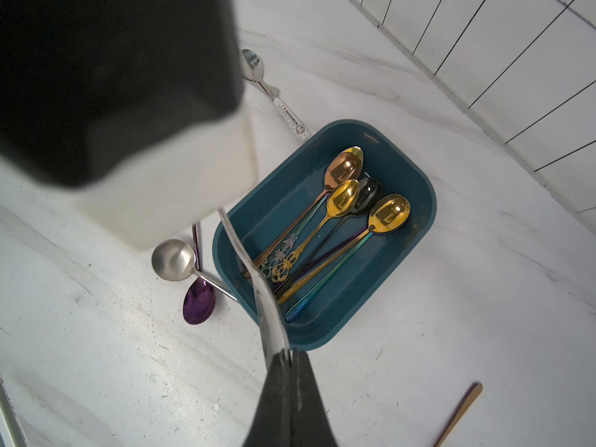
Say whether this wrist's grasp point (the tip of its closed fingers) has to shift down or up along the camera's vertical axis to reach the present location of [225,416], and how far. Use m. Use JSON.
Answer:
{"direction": "down", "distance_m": 0.155}

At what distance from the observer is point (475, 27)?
0.351 meters

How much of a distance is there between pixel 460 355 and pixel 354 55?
43.7 centimetres

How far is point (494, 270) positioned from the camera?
33.8 centimetres

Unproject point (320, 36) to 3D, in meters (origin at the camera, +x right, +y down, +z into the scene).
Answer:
(0.037, -0.296, 0.427)

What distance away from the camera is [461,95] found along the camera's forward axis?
41.9cm

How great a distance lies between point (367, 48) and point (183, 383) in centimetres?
53.0

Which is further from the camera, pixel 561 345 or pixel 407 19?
pixel 407 19

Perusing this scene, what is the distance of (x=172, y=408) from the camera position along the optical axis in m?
0.282

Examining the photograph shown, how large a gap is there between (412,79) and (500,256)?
0.916ft

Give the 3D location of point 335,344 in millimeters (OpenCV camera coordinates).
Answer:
(44, 137, 308)

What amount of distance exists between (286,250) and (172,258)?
5.65 inches

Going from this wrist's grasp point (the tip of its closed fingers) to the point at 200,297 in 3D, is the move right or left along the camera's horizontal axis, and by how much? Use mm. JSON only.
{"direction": "left", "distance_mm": 115}

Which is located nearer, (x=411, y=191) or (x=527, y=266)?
(x=411, y=191)

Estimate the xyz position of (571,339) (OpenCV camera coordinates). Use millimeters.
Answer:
(338, 133, 322)

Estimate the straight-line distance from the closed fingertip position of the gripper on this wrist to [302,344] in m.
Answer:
0.167

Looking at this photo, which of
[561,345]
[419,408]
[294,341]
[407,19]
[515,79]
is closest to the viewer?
[294,341]

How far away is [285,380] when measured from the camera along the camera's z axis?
76mm

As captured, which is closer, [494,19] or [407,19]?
[494,19]

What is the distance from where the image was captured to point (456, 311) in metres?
0.324

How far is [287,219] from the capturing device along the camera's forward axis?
34.0cm

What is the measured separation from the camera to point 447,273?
0.335m

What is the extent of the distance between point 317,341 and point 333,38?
442 millimetres

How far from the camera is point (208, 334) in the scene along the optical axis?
304mm

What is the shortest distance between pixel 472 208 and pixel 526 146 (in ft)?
0.446

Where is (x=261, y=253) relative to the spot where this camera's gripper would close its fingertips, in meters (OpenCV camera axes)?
(-0.047, -0.014, 0.232)

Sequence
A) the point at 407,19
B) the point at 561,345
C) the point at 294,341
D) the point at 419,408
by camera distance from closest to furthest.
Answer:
the point at 294,341, the point at 419,408, the point at 561,345, the point at 407,19
